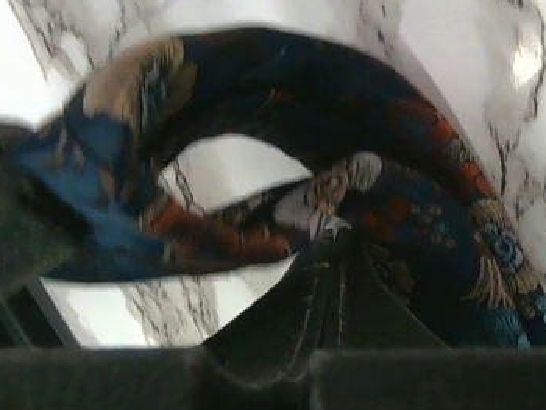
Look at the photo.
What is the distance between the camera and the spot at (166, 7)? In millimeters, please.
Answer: 161 mm
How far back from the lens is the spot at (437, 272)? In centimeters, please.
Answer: 11.7 cm
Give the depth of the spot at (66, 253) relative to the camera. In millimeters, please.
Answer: 80 mm
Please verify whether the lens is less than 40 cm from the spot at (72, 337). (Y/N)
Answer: Y
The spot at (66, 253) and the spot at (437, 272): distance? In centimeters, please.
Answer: 6.8 cm
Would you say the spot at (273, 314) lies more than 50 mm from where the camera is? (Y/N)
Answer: Y
